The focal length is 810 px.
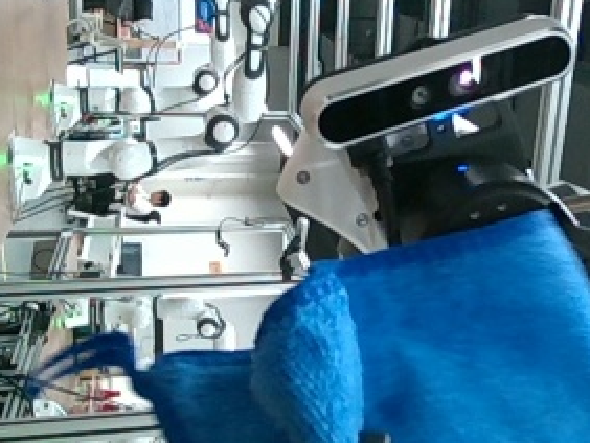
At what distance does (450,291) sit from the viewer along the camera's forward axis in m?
0.188

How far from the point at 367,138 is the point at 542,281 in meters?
0.138

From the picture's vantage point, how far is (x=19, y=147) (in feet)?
8.677

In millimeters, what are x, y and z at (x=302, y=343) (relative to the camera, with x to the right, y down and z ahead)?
(2, 22, 149)

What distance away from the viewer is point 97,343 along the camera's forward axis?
7.70 inches

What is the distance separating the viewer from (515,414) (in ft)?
0.590

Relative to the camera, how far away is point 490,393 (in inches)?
7.10

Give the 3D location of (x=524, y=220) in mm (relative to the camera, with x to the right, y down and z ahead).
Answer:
(60, 0, 207)

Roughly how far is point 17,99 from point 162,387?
270.6 cm

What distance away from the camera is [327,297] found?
0.546ft

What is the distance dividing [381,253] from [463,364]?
3.2 cm

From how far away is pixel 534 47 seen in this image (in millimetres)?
309

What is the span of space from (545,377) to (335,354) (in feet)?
0.200

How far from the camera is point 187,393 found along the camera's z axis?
16.7cm

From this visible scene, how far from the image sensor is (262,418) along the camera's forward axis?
164 mm

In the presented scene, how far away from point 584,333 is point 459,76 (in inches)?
5.73

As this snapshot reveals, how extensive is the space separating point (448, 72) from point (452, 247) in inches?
5.30

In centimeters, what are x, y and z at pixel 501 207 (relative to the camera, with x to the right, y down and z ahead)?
(8.0, -0.5, 30.8)
